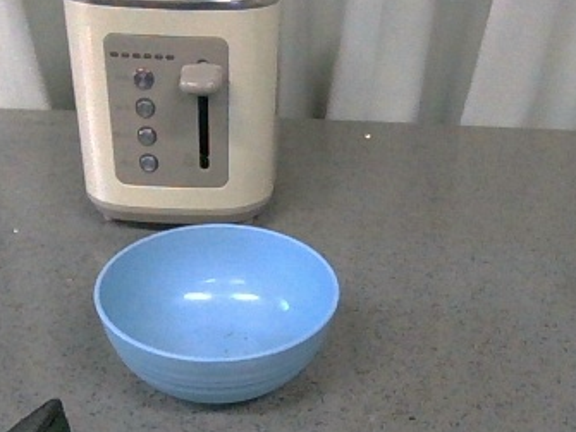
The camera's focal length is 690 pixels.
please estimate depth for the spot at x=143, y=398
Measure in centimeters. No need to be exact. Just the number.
37
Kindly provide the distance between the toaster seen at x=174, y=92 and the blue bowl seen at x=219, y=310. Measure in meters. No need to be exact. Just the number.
0.15
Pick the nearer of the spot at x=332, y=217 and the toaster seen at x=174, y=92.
toaster seen at x=174, y=92
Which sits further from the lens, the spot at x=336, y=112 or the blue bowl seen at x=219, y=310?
spot at x=336, y=112
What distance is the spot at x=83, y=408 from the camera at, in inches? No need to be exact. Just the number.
14
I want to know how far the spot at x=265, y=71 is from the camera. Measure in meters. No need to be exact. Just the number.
0.49
